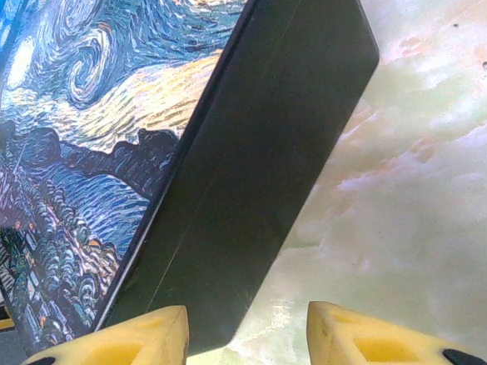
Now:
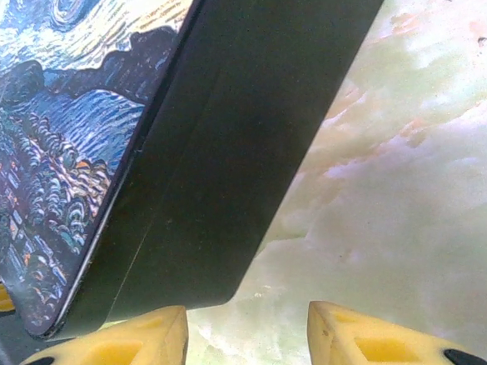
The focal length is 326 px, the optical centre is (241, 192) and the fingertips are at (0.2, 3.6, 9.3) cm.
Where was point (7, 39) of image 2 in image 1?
[27, 100]
